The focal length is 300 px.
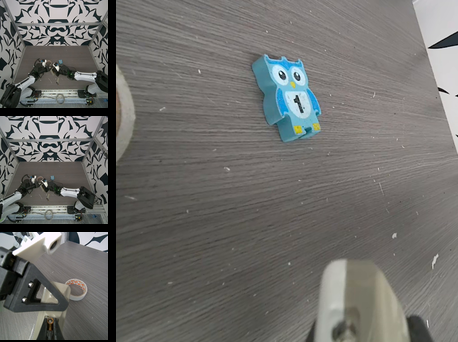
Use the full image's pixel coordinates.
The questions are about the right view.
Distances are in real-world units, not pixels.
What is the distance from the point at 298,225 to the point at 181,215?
0.310 feet

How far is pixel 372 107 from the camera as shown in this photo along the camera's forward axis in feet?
1.341

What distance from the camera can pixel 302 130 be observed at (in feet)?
0.897

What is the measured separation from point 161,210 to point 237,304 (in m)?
0.074

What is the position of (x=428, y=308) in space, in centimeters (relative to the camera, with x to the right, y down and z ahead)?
(18.5, 16.9, 36.5)

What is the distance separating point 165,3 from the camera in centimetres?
24.2

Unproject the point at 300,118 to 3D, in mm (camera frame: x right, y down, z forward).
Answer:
(15, -44, 275)

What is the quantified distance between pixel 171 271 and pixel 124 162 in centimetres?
6.3

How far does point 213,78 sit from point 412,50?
1.643ft

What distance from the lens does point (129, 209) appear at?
193 mm

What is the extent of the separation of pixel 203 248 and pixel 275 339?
7.9 centimetres

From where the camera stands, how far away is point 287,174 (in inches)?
10.75

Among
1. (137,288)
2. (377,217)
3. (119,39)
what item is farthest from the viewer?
(377,217)

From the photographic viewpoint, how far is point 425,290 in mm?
374

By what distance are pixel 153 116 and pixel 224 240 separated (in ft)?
0.280

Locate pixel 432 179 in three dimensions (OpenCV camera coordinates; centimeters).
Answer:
(25.6, 1.5, 48.7)

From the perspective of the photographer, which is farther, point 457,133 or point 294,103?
point 457,133

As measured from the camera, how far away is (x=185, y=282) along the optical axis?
0.200 metres

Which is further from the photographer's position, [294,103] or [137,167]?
[294,103]

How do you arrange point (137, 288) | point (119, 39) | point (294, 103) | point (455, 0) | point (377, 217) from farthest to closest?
point (455, 0) > point (377, 217) > point (294, 103) > point (119, 39) > point (137, 288)

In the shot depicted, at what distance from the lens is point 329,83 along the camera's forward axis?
351mm

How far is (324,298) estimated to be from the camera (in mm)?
69

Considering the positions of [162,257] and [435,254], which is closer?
[162,257]
